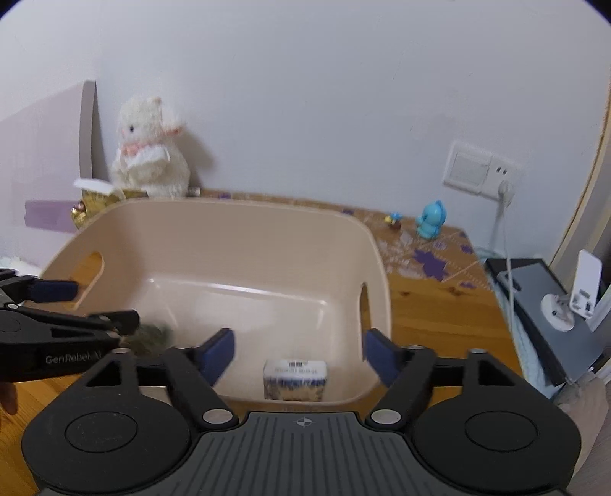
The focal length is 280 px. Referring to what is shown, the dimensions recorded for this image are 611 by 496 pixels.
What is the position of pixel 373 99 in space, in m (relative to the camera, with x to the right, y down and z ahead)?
(0.116, -0.289, 0.419)

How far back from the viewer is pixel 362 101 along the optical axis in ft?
1.391

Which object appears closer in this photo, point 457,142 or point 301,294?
point 301,294

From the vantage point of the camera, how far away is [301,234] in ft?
0.962

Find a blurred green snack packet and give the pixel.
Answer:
(151, 335)

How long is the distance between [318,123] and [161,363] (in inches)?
18.95

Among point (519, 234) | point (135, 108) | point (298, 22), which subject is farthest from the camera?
point (519, 234)

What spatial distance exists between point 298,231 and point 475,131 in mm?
404

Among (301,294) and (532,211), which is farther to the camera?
(532,211)

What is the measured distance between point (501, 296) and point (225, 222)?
0.496 m

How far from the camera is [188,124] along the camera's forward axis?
0.483 m

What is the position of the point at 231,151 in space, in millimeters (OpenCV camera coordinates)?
(-146, -228, 513)

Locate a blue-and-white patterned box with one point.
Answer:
(295, 379)

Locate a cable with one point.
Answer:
(508,267)

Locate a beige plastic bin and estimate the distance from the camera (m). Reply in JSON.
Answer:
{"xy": [236, 229], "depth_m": 0.296}

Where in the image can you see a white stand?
(558, 305)

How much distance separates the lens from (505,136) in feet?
1.317

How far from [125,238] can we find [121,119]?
27.2cm

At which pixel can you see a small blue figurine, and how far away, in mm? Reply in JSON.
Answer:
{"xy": [429, 221], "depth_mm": 466}

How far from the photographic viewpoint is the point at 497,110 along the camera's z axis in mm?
377

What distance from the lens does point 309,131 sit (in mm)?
472

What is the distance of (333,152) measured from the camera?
492 millimetres

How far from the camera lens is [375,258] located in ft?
0.752
